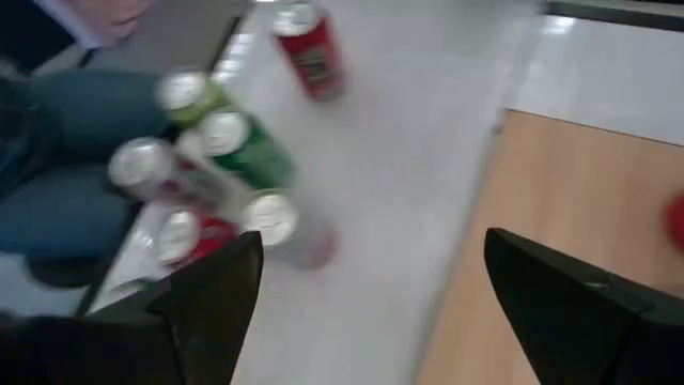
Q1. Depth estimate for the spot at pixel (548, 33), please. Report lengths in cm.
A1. About 44.6cm

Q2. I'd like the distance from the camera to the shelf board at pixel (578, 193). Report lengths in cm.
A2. About 33.1cm

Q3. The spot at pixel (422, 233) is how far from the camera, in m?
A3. About 0.395m

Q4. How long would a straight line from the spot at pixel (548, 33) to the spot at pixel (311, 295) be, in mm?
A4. About 449mm

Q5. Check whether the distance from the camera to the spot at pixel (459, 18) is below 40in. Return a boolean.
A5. True

